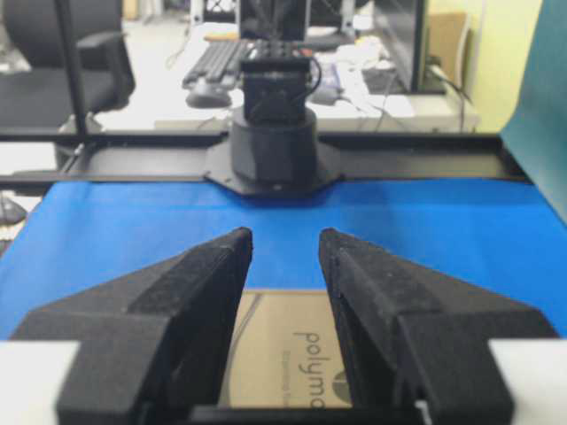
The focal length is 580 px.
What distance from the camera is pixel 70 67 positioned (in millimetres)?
629

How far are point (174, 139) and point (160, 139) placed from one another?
16 millimetres

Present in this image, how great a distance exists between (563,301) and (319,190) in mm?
229

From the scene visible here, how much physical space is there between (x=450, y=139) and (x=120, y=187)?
0.358 meters

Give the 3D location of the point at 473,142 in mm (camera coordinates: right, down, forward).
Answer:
(215, -88, 640)

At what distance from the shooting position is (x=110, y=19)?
1.527 metres

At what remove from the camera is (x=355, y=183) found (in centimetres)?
56.1

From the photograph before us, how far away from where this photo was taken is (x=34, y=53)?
159.6 centimetres

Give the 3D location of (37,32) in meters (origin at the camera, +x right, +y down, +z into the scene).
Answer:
(-0.659, -0.513, 1.564)

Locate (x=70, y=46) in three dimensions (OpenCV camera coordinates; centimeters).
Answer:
(-22.5, -18.8, 61.9)

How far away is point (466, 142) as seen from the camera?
25.21 inches

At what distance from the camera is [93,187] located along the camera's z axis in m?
0.546

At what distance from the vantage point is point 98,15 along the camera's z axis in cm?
152.1

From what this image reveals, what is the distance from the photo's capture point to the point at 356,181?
22.13 inches

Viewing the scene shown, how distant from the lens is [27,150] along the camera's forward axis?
66.8 cm
